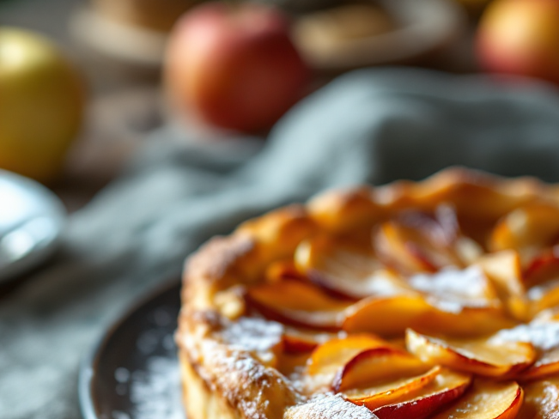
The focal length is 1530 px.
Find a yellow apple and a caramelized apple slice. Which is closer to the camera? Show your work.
Yellow apple: at (4, 94), depth: about 76.4 cm
Caramelized apple slice: at (420, 317), depth: about 53.3 cm
Compare the depths: 53.3 < 76.4
Answer: caramelized apple slice
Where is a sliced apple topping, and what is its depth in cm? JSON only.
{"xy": [472, 354], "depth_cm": 51.7}
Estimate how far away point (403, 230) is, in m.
0.60
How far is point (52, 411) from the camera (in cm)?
57.1
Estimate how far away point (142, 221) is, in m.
0.71
